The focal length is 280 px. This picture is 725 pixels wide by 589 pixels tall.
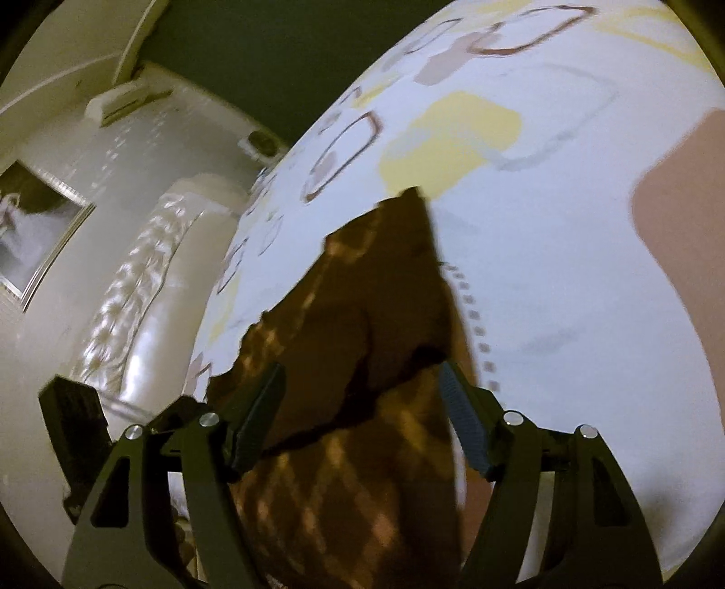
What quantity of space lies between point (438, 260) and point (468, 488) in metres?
0.159

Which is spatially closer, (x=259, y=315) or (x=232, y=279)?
(x=259, y=315)

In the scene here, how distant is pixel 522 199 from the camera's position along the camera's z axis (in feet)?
0.548

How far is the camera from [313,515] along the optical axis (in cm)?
17.2

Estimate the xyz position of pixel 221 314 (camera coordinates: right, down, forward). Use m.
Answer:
(-0.449, 0.062, 0.810)

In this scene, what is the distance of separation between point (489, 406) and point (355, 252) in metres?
0.236

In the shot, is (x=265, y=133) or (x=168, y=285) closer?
(x=168, y=285)

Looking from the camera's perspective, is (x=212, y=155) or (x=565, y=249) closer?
(x=565, y=249)

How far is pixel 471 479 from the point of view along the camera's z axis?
0.114 m

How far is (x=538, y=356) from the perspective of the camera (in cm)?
12.1

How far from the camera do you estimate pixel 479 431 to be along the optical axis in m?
0.070

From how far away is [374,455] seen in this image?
0.165 m

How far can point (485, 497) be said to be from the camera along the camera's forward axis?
10.3 cm

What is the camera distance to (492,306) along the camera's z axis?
0.515ft

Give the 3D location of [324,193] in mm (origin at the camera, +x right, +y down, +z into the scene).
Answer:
(-74, -194, 509)

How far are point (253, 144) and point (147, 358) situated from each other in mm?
2122

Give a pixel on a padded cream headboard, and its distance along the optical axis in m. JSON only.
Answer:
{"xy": [130, 298], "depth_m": 0.950}

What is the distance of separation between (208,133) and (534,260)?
119.18 inches
